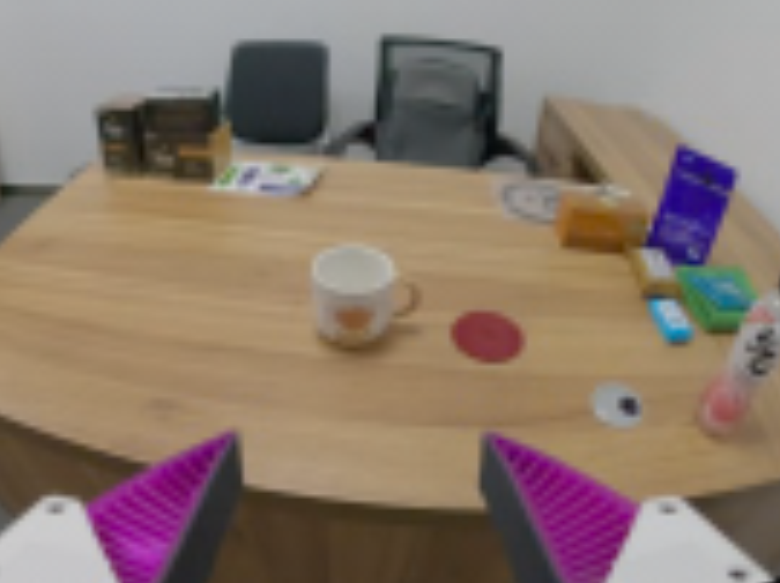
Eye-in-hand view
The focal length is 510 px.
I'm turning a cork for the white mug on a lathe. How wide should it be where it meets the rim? Approximately 8.2cm
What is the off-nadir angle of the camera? Approximately 53 degrees
